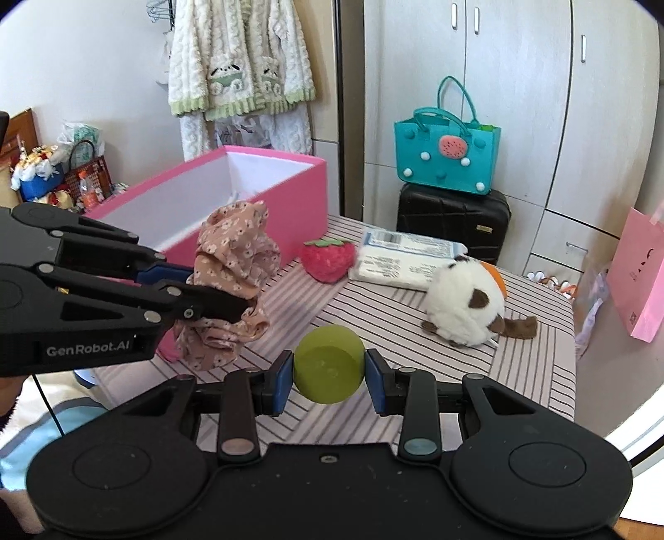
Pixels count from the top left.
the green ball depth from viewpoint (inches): 5.8
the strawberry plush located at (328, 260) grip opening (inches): 2.4
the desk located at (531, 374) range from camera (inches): 9.5
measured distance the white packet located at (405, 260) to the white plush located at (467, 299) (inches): 4.6
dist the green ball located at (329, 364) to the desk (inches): 8.6
